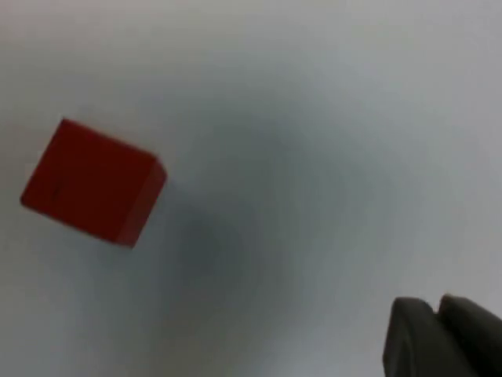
I'd like to know the width of the cube. In mm, please.
65 mm
From the camera, how far is the cube? In mm, please.
236 mm
